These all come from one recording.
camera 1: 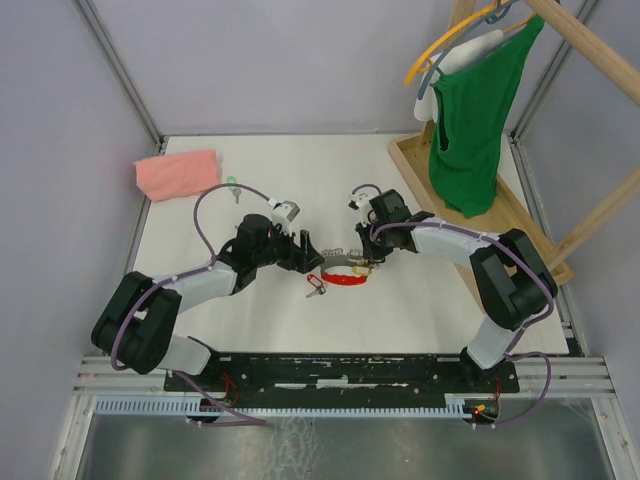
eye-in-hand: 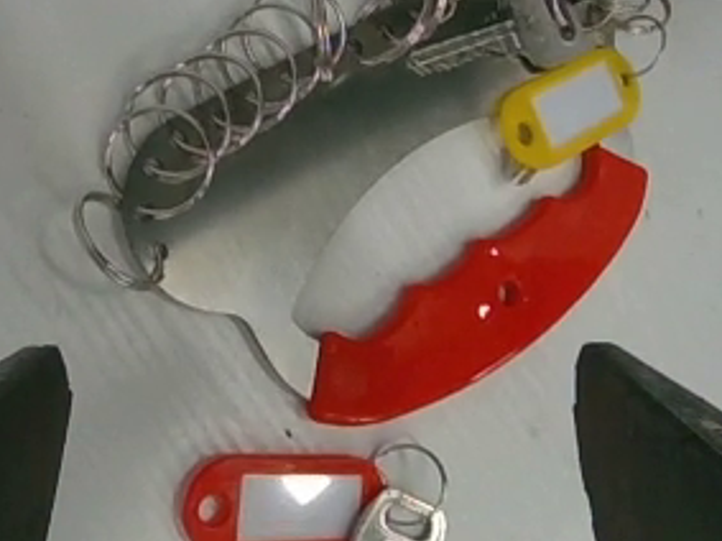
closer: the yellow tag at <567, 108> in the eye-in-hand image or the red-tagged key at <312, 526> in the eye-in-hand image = the red-tagged key
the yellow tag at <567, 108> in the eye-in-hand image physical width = 0.022 m
